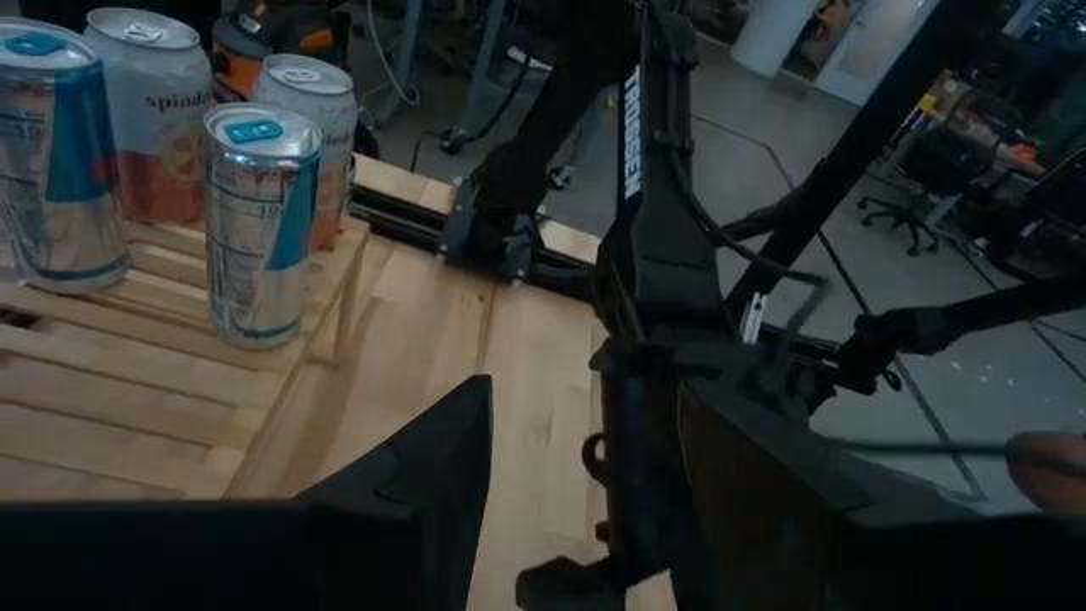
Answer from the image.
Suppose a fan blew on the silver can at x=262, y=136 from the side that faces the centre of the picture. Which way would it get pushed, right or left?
left
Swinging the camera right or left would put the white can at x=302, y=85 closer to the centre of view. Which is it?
left
